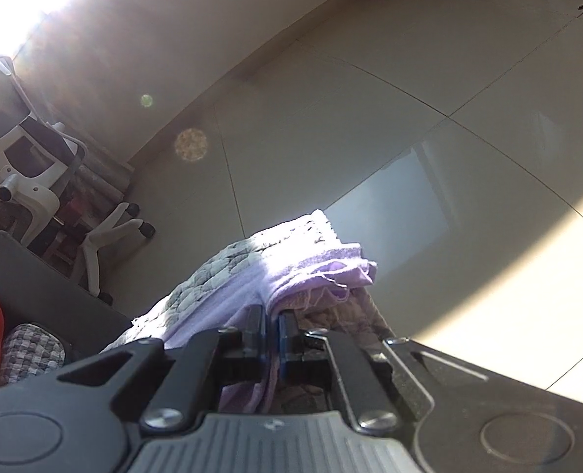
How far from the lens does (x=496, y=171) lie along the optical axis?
61.8 cm

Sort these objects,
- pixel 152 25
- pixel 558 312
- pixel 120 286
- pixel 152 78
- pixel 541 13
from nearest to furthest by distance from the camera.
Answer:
pixel 558 312
pixel 541 13
pixel 120 286
pixel 152 25
pixel 152 78

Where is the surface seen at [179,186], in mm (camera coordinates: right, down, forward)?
(-472, -209, 1478)

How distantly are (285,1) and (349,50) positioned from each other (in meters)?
0.645

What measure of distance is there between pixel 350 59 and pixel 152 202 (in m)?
1.052

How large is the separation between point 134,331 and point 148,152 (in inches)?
74.83

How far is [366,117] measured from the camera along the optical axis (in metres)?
0.982

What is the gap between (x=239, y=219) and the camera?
3.457ft

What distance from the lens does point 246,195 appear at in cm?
111.0

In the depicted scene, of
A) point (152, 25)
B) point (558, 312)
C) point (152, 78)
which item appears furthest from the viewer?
point (152, 78)

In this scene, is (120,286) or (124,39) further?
(124,39)

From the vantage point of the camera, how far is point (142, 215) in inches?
60.81

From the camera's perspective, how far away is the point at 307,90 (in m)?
1.313

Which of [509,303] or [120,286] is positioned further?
[120,286]

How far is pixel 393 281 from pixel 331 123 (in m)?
0.607

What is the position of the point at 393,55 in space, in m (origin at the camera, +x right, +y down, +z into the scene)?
(0.355, -0.612, 1.099)

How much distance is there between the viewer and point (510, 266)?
0.506 meters

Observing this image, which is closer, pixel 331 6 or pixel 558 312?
pixel 558 312

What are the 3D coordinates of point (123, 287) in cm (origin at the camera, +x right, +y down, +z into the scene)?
(-62.7, 19.4, 125.6)

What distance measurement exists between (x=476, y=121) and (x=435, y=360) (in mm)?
799

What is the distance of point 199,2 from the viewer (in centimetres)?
155.5

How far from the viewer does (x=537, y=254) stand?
48.3 cm

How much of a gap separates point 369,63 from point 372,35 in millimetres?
247
